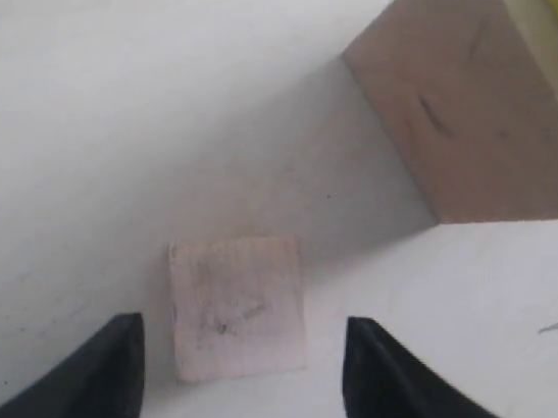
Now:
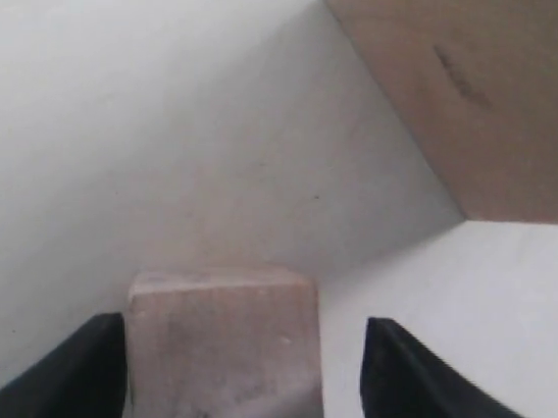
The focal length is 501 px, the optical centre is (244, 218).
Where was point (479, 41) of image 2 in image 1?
[446, 92]
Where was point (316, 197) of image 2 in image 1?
[328, 197]
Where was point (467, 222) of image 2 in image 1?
[440, 225]
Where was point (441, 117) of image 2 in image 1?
[421, 144]
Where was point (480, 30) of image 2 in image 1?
[447, 84]
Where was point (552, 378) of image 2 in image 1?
[501, 352]
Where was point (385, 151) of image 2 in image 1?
[380, 167]
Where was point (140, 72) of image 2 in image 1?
[207, 97]
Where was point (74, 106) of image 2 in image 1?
[159, 117]
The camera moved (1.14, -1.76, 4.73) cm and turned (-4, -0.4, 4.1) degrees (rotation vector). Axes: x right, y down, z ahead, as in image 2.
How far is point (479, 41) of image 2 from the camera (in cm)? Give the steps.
In image 1: (446, 92)
Lens distortion: small
Corrected for the turn = (446, 92) rotated by (4, 0.4, -4.1) degrees = (443, 39)
Parallax in x = 443 - 479 = -36 px
Pixels from centre = 443 - 244 = 199 px
Depth = (focal length · move right - pixels from centre · move ahead) / parallax = (501 · 1.14 - 199 · 4.73) / (-36) = (571.14 - 941.27) / (-36) = -370.13 / (-36) = 10.3 cm
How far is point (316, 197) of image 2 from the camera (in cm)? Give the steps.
In image 1: (328, 197)
Lens distortion: small
Corrected for the turn = (328, 197) rotated by (4, 0.4, -4.1) degrees = (329, 156)
Parallax in y = 156 - 197 = -41 px
Pixels from centre = 156 - 218 = -62 px
Depth = (focal length · move down - pixels from centre · move ahead) / parallax = (501 · (-1.76) - (-62) · 4.73) / (-41) = (-881.76 - (-293.26)) / (-41) = -588.5 / (-41) = 14.4 cm
